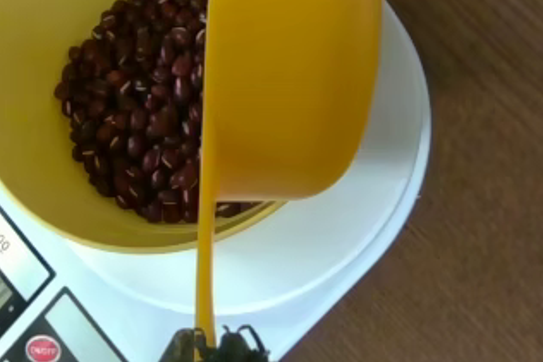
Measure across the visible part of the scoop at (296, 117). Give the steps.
Real size ≈ 3.1 cm
Edge pixels: (206, 113), (367, 121)
Apparent size = √((367 - 206)² + (121 - 113)²) = 161 px
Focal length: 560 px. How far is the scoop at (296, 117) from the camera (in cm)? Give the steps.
Distance = focal length × real size / apparent size = 560 × 3.1 / 161 = 10.8 cm
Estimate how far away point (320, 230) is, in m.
0.182
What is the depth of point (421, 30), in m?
0.227
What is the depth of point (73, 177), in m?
0.179
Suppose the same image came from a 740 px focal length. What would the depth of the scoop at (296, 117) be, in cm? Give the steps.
Distance = focal length × real size / apparent size = 740 × 3.1 / 161 = 14.2 cm
